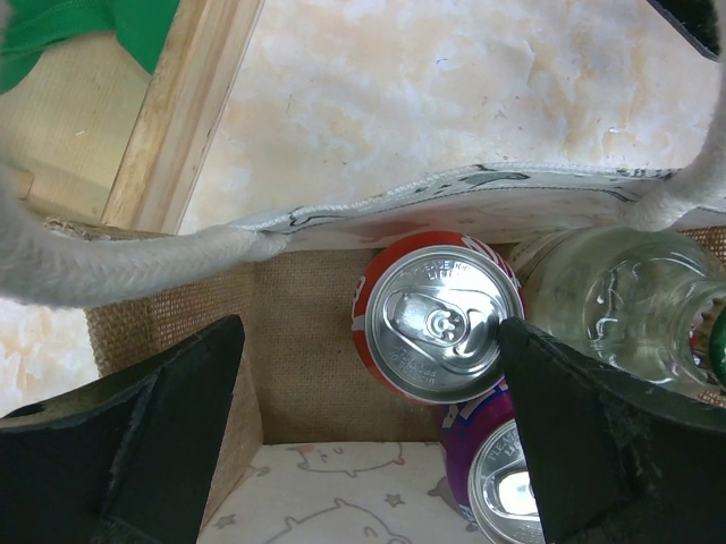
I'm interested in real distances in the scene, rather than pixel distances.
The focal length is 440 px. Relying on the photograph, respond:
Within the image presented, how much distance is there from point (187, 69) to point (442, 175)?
6.76 inches

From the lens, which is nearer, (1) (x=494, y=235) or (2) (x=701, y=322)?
(2) (x=701, y=322)

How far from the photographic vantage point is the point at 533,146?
26.0 centimetres

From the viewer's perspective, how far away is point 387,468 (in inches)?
9.42

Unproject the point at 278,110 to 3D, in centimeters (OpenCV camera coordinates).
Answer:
(-5.5, -9.8, 26.8)

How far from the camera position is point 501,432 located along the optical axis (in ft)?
0.496

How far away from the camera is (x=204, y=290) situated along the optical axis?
0.604ft

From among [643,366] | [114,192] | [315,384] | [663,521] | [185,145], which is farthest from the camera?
[315,384]

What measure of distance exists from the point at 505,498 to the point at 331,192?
0.185 metres

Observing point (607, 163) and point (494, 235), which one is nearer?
point (494, 235)

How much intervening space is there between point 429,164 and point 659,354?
0.573ft

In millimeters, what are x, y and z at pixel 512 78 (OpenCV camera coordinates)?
(85, -114, 260)

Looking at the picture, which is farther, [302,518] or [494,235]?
[494,235]

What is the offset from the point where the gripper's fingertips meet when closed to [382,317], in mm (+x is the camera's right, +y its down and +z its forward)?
(4, -4, 3)

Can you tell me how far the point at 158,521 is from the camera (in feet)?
0.304

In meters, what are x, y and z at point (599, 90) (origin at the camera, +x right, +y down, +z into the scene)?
(0.135, -0.107, 0.257)

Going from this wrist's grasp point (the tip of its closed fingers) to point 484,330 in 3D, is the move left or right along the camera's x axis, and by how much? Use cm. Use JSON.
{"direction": "right", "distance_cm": 3.8}

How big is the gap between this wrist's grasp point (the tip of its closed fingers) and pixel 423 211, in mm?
44

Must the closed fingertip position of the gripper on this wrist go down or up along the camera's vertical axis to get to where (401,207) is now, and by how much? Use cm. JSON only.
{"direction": "up", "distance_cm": 3.9}

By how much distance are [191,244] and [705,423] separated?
0.311 ft

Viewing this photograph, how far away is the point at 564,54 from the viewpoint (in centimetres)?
25.8

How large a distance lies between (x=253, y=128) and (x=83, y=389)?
21.2cm

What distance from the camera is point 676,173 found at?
102mm

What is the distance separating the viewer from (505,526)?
15.3 centimetres

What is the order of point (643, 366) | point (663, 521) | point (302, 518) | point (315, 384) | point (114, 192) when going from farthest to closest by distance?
point (315, 384)
point (114, 192)
point (302, 518)
point (643, 366)
point (663, 521)

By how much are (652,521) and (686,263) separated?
8.8 centimetres

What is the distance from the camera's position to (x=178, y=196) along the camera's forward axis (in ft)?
0.849
